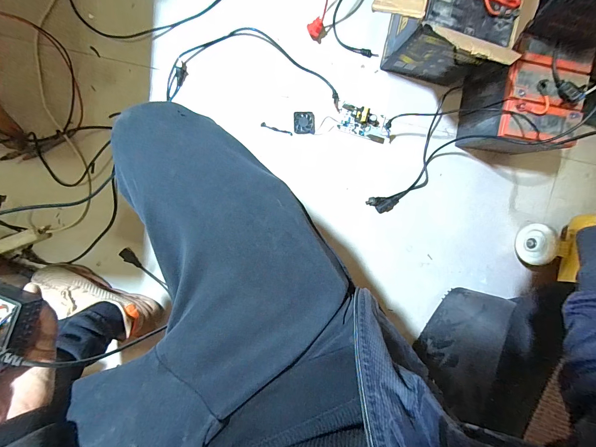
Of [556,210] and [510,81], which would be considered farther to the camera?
[556,210]

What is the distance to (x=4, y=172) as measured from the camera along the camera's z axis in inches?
33.11

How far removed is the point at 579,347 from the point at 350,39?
73.7 centimetres

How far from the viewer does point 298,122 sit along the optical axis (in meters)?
0.725

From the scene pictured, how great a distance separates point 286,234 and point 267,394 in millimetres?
175

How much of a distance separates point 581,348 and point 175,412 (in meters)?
0.430

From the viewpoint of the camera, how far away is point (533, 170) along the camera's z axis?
2.801 ft

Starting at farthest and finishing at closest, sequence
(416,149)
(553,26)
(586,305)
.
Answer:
(416,149)
(553,26)
(586,305)

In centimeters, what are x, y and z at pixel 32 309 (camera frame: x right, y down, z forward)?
(-28.2, 9.1, 30.9)

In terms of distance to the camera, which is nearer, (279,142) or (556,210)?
(279,142)

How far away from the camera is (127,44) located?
0.664 metres

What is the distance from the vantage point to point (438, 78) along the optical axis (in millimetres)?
704

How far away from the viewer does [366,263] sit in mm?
826

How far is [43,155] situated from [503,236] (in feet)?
3.954

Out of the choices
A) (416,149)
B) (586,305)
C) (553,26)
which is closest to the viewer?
(586,305)

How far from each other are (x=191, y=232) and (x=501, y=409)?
2.080 ft

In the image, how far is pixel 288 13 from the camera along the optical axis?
27.68 inches

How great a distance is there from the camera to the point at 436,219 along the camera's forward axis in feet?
2.643

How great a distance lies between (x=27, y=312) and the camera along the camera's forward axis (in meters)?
0.305

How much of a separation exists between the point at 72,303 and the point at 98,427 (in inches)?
16.58

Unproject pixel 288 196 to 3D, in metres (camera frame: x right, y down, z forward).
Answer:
(-0.012, -0.033, 0.362)

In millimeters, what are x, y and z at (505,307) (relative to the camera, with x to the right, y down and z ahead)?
(469, 189, 654)

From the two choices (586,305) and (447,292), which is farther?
(447,292)
